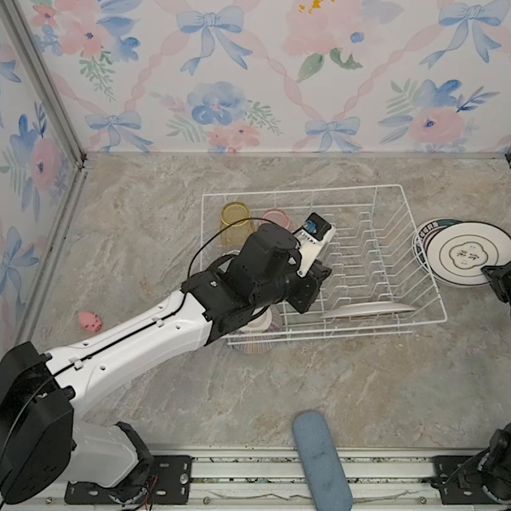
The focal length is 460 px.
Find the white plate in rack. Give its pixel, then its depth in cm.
(374, 307), 81.8 cm
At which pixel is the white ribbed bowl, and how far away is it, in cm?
(262, 323), 85.3 cm
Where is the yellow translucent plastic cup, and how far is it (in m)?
(234, 212), 0.988 m
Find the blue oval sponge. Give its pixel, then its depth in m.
(316, 447), 0.763 m
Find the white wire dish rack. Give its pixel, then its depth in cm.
(383, 275), 98.0 cm
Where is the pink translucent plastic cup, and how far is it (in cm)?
(275, 215), 96.8 cm
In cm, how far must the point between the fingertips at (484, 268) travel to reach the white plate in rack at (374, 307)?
29.4
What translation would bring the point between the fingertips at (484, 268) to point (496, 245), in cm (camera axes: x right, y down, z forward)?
3.7, -4.6, 2.6
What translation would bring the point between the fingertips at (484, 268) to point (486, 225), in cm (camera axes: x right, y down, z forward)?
2.8, -8.8, 5.3
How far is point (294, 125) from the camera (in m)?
1.196
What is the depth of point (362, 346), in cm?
90.7
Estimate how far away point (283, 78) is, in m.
1.089
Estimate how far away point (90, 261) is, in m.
1.025
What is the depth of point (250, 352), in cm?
86.5
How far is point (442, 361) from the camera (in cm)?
88.4
